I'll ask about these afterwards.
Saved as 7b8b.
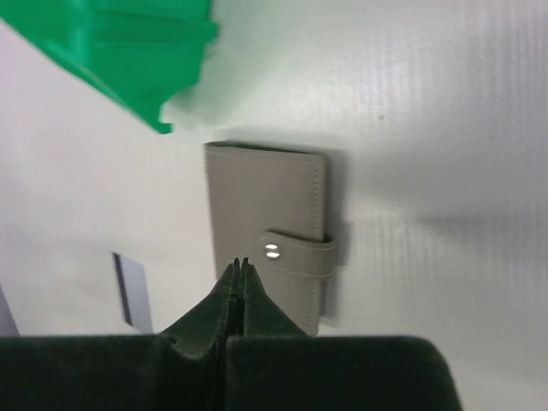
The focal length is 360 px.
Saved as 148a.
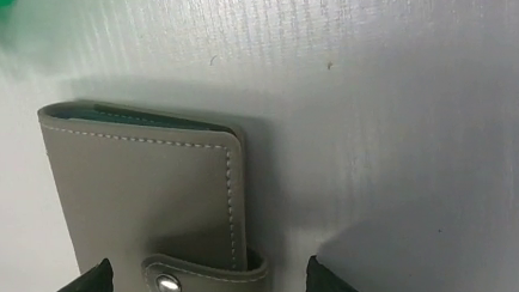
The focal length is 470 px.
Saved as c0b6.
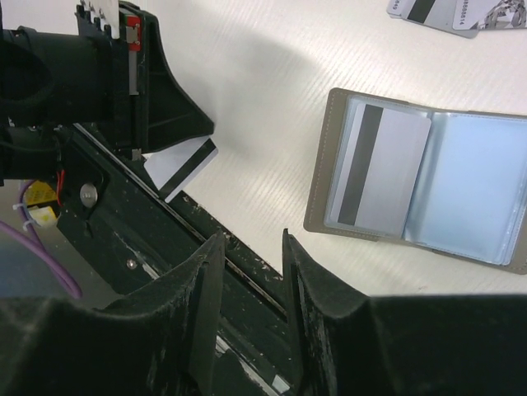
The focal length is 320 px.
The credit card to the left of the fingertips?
no

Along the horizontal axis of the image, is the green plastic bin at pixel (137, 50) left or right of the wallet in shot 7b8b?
left

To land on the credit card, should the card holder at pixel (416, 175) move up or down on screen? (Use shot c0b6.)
up

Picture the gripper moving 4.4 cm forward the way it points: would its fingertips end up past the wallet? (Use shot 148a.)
yes

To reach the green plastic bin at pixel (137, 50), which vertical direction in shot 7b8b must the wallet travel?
up

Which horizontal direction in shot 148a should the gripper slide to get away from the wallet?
right

